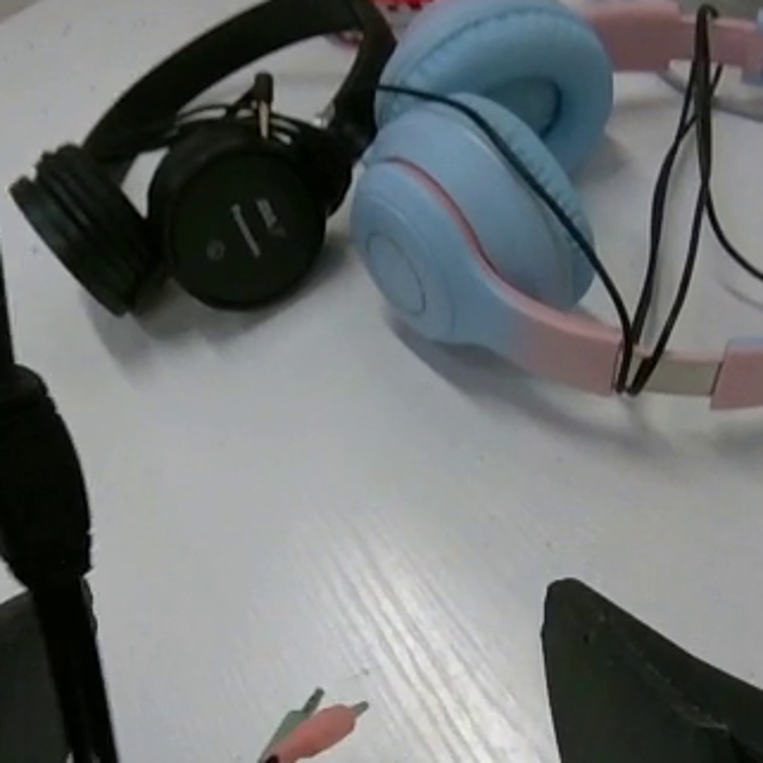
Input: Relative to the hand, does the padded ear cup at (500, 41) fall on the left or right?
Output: right
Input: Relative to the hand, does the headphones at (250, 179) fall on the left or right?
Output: left
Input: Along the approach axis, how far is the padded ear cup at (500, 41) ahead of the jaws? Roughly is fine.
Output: 24 cm
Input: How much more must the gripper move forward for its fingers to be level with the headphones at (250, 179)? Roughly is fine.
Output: 23 cm
